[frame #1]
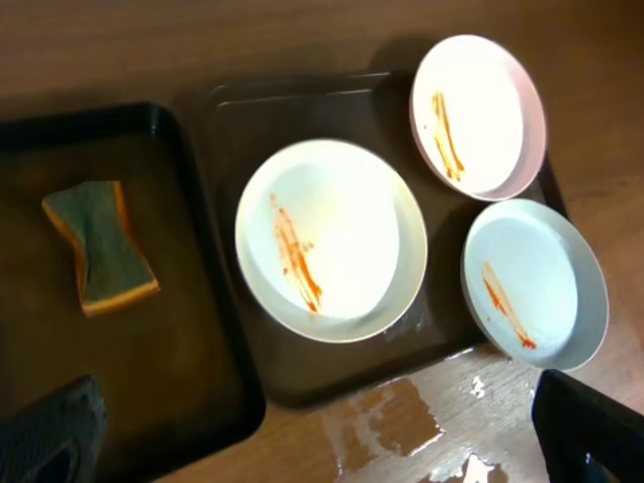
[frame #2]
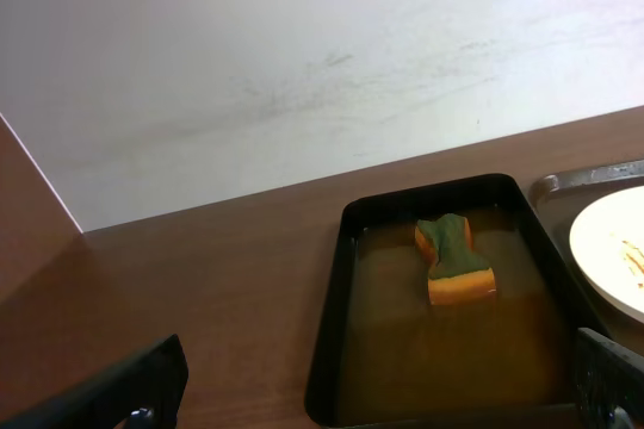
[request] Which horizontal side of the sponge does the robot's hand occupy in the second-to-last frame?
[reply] Right.
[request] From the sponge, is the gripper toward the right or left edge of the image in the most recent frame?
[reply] Left.
